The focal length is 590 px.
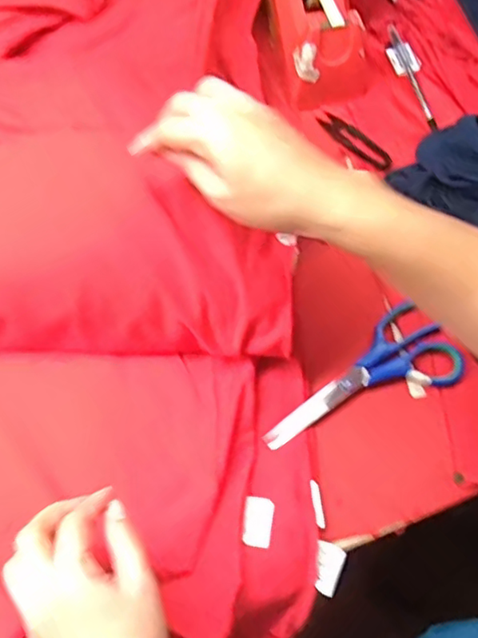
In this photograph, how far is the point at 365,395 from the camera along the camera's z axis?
49.3cm

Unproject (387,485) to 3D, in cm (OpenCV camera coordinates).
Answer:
(11.7, 13.2, 46.8)

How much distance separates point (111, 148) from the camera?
0.430 meters

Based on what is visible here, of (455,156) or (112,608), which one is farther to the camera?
(455,156)

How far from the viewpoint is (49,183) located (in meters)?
0.422

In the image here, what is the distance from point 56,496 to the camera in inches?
17.86

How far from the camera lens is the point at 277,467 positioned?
0.466 meters

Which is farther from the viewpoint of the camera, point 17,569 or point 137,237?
point 137,237

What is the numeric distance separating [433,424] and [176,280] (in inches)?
9.50

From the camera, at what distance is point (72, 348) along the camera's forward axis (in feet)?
1.613

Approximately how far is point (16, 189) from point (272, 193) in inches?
7.92

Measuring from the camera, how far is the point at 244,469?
0.459 meters

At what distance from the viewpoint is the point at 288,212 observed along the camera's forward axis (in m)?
0.336

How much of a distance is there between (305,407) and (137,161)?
23.4 centimetres

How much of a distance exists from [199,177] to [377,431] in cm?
25.8

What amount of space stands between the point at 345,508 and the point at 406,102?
0.411 meters

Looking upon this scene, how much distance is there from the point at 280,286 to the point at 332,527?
188mm

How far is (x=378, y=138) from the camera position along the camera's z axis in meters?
0.587

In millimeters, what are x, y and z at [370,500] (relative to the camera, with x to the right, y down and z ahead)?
(103, 142, 464)

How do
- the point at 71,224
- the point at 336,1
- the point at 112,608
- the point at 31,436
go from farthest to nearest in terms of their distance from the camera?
the point at 336,1 > the point at 31,436 > the point at 71,224 > the point at 112,608

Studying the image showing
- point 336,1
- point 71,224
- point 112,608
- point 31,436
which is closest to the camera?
point 112,608

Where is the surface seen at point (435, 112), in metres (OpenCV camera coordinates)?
(0.209, -0.220, 0.622)

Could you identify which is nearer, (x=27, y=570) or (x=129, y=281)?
(x=27, y=570)
